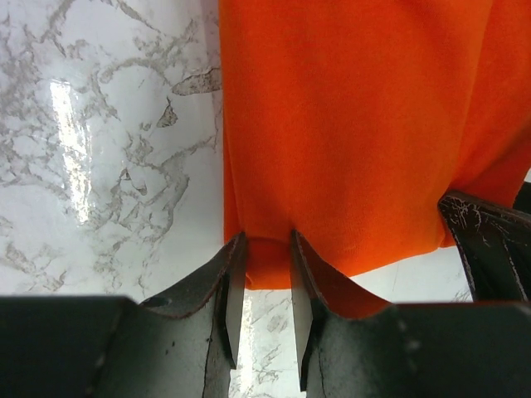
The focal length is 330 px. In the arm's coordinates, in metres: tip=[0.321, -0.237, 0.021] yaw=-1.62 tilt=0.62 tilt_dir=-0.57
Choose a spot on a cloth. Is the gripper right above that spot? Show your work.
Cloth: at (369, 107)
Spot straight below the gripper: (264, 238)
Gap right in the picture: about 0.049 m
Gap up in the picture: about 0.057 m
Picture right, in the arm's axes = (cos(yaw), sin(yaw)) = (cos(-1.62), sin(-1.62)) = (-0.049, -0.999)
Picture up, in the arm's axes = (-sin(yaw), cos(yaw)) = (0.999, -0.049)
Move = gap right * picture right + gap up * picture up = 0.049 * (-0.049, -0.999) + 0.057 * (0.999, -0.049) = (0.055, -0.052) m
Goal = tip + move = (0.321, -0.237) + (0.055, -0.052) = (0.376, -0.289) m
Distance to move = sqrt(0.055^2 + (-0.052)^2) = 0.076 m
Lined up (within 0.02 m)? 0.076 >= 0.02, so no
